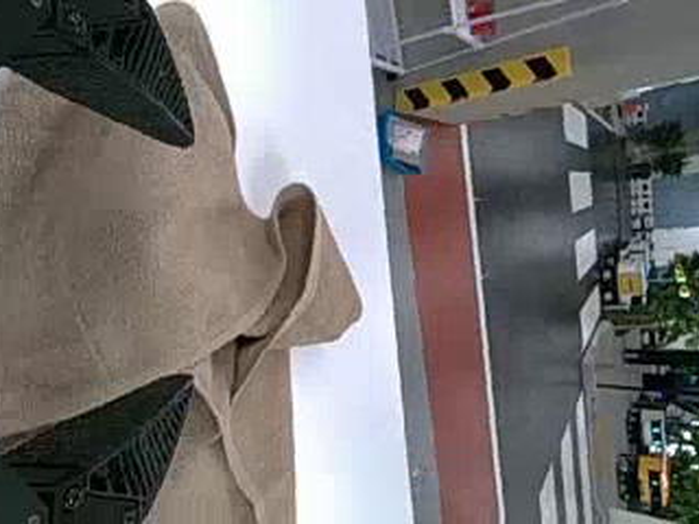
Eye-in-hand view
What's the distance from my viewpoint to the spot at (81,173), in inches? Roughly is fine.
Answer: 10 in
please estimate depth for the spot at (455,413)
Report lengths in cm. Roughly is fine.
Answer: 266 cm
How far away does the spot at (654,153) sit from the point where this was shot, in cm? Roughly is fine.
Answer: 1209 cm
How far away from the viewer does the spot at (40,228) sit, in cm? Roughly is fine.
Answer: 25 cm
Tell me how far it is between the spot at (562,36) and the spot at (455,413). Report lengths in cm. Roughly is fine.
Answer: 197 cm
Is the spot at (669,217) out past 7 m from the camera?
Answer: yes
